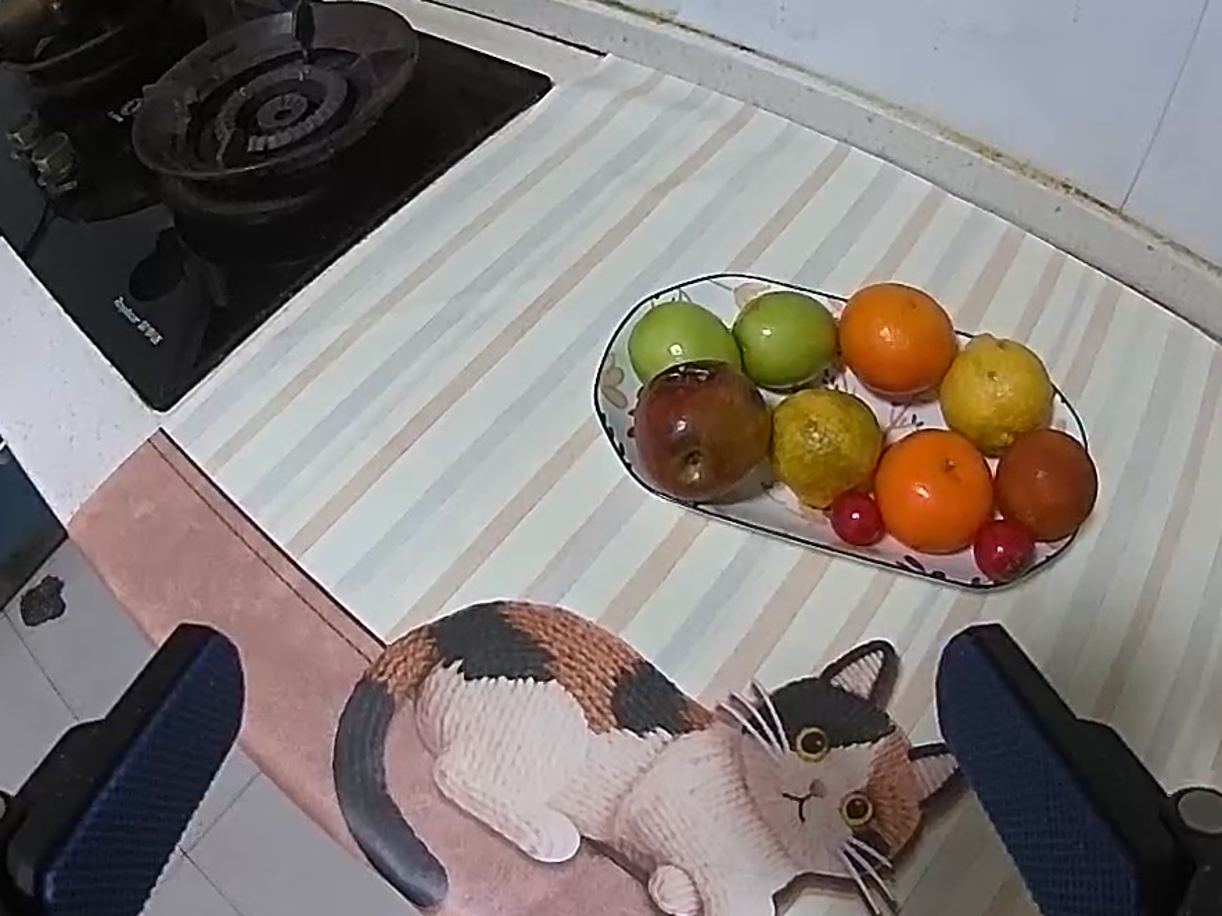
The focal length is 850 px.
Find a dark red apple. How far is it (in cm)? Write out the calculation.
Pixel: (698, 419)
Edges: (633, 431), (771, 431)
Apparent size = 771 - 633 = 138 px
Physical size ≈ 6.4 cm
Distance = focal length * physical size / apparent size = 850 * 6.4 / 138 = 39.4 cm
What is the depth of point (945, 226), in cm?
54.2
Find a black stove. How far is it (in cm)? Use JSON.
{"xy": [166, 269], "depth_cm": 56.8}
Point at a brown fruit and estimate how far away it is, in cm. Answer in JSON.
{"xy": [1045, 481], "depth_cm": 35.6}
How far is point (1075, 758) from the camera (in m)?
0.08
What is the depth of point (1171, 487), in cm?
41.3
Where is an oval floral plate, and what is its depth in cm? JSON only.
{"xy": [775, 513], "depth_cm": 41.5}
